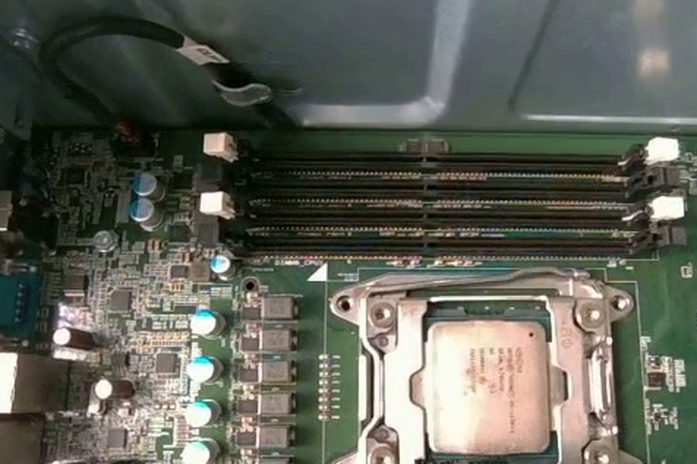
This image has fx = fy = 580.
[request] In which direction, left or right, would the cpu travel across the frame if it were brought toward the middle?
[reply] Left
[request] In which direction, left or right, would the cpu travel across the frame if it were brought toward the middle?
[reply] Left
